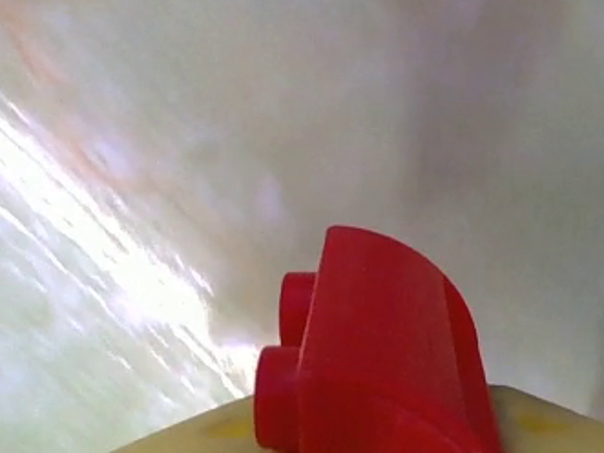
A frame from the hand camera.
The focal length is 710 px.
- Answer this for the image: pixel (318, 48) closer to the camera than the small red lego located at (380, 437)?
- no
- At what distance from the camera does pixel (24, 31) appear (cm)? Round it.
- About 10 centimetres.
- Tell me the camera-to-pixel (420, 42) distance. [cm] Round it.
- Roughly 10 centimetres from the viewpoint.
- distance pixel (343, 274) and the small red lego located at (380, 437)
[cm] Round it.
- 2 centimetres
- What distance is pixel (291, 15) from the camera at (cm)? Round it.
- Pixel (291, 15) sits about 10 centimetres away.
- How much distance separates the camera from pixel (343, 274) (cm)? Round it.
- Roughly 8 centimetres from the viewpoint.
